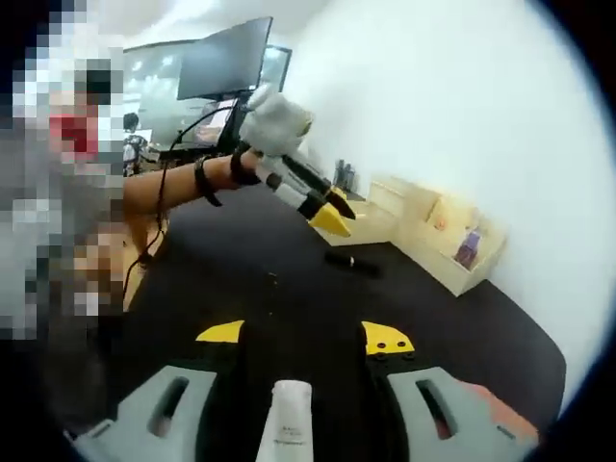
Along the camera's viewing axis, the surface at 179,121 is 187.9 cm out.
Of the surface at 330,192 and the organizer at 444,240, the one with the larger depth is the organizer at 444,240.
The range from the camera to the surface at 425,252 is 35.9 cm.
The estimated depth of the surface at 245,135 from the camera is 20.2 cm.
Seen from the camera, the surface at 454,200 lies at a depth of 40.5 cm.
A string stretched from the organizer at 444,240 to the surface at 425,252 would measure 6.9 cm.
